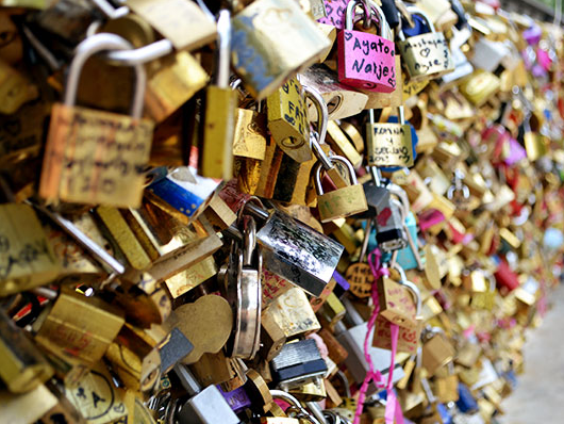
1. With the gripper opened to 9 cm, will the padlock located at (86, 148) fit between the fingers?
Yes
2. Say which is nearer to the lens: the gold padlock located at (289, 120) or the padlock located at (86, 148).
The padlock
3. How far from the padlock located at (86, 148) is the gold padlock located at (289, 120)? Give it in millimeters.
137 mm
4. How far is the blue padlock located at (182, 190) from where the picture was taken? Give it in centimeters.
41.3 cm
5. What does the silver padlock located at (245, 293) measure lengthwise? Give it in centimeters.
6.9 cm
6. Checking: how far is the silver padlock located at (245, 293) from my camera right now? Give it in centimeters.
45.3 cm
